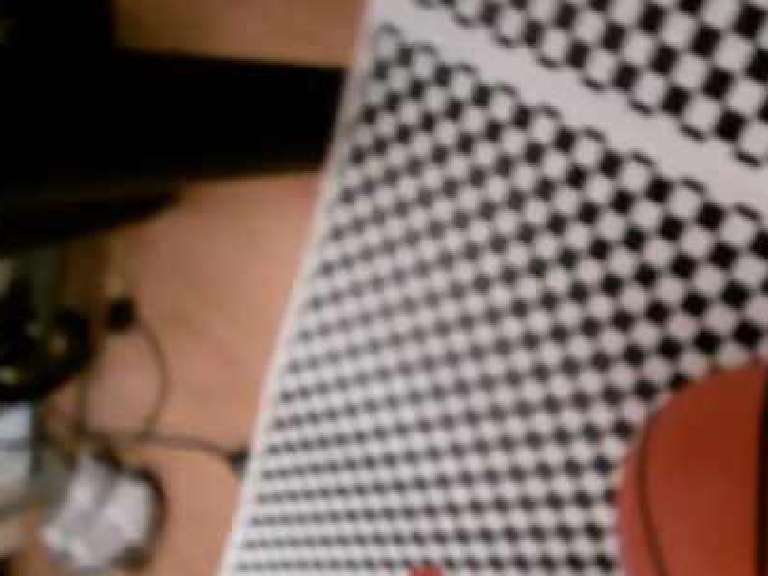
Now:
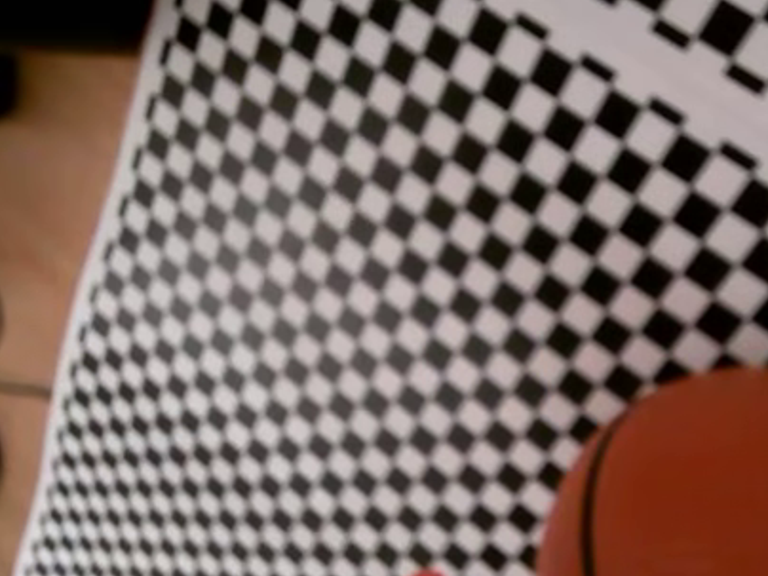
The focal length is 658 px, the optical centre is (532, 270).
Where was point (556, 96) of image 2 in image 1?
[615, 179]
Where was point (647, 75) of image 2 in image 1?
[678, 161]
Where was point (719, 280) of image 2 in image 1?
[744, 302]
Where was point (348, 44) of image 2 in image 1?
[468, 155]
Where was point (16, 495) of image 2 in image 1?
[179, 539]
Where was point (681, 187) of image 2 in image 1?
[709, 236]
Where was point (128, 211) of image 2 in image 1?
[315, 282]
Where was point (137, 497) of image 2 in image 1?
[320, 501]
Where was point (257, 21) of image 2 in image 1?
[405, 144]
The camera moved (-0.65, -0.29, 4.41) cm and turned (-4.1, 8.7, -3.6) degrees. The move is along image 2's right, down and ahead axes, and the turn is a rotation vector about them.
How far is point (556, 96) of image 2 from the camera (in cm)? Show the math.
Same point in image 1: (615, 179)
Lens distortion: small
Without the rotation = (615, 179) rotated by (4.1, -8.7, 3.6) degrees = (522, 134)
Parallax in y = 134 - 96 = 38 px
Pixels from centre = 134 - 270 = -136 px
Depth = (focal length · move down - pixels from centre · move ahead) / parallax = (658 · (-0.29) - (-136) · 4.41) / 38 = (-190.82 - (-599.76)) / 38 = 408.94 / 38 = 10.8 cm
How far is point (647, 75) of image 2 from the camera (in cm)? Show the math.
Same point in image 1: (678, 161)
Lens distortion: small
Without the rotation = (678, 161) rotated by (4.1, -8.7, 3.6) degrees = (585, 121)
Parallax in x = 585 - 647 = -62 px
Pixels from centre = 585 - 532 = 53 px
Depth = (focal length · move right - pixels from centre · move ahead) / parallax = (658 · (-0.65) - 53 · 4.41) / (-62) = (-427.7 - 233.73) / (-62) = -661.43 / (-62) = 10.7 cm
